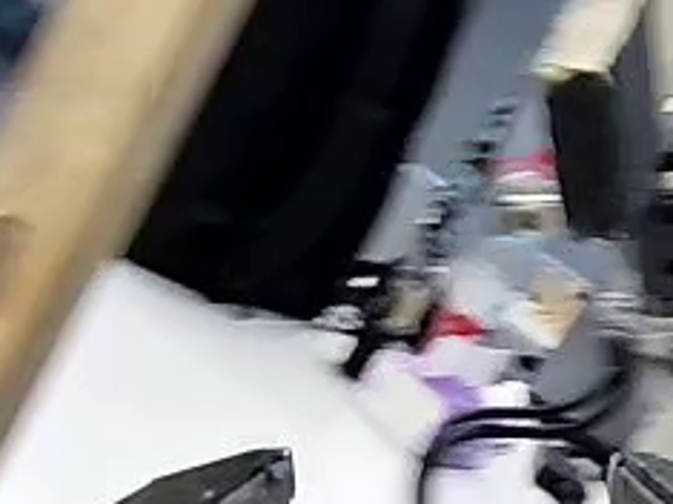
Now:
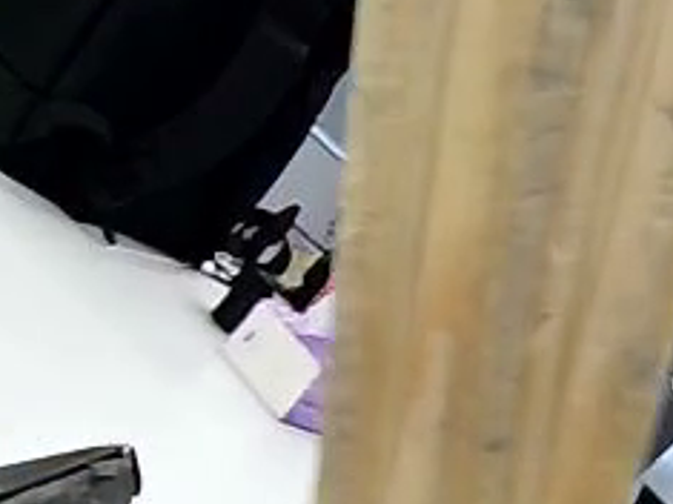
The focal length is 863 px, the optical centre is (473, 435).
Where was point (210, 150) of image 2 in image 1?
[315, 220]
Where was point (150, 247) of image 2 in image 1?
[276, 313]
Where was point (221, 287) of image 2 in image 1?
[343, 340]
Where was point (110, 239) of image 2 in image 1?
[243, 313]
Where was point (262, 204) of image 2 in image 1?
[364, 257]
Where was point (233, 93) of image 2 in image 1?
[329, 166]
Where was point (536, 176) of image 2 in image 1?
moved
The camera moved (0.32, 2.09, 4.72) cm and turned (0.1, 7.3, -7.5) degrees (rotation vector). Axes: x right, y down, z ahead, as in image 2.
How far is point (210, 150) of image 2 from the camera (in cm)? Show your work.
Match in image 1: (315, 220)
Lens distortion: small
Corrected for the turn = (315, 220) rotated by (-0.1, -7.3, 7.5) degrees = (229, 188)
Shift in y = 188 − 150 = 38 px
Pixels from centre = 188 − 435 = -247 px
Depth = (focal length × move down − pixels from centre × move ahead) ÷ shift = (863 × 2.09 − (-247) × 4.72) ÷ 38 = (1803.67 − (-1165.84)) ÷ 38 = 2969.51 ÷ 38 = 78.1 cm
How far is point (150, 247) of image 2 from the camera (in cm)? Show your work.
Match in image 1: (276, 313)
Lens distortion: small
Corrected for the turn = (276, 313) rotated by (-0.1, -7.3, 7.5) degrees = (175, 277)
Shift in y = 277 − 247 = 30 px
Pixels from centre = 277 − 435 = -158 px
Depth = (focal length × move down − pixels from centre × move ahead) ÷ shift = (863 × 2.09 − (-158) × 4.72) ÷ 30 = (1803.67 − (-745.76)) ÷ 30 = 2549.43 ÷ 30 = 85.0 cm
